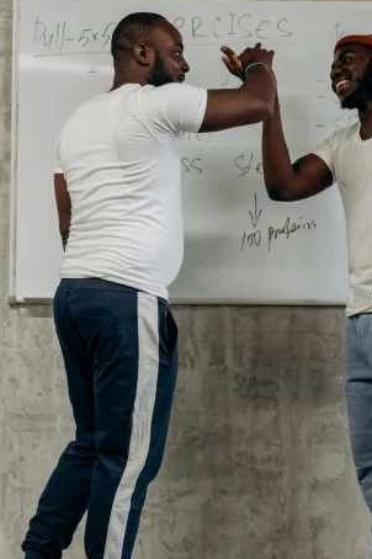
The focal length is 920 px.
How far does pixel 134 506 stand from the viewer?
2200mm

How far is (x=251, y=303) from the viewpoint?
8.93ft

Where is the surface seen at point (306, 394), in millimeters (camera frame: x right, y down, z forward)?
(359, 343, 2741)

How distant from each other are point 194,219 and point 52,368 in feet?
2.00

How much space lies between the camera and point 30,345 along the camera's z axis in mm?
2756

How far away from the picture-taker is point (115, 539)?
2163 mm

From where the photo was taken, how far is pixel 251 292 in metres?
2.73

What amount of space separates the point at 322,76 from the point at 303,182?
0.38 meters

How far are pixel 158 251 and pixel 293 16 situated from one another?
3.14 feet

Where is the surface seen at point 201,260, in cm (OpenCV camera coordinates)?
(5, -6, 273)

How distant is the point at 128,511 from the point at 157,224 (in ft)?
2.24

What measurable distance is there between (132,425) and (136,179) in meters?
0.59

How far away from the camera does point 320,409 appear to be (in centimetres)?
274

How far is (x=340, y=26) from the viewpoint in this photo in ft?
8.89

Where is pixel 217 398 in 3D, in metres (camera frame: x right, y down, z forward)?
(0.09, 0.35, 2.75)

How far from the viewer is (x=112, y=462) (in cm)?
218

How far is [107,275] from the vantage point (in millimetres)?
2196

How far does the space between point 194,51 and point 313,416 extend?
45.4 inches
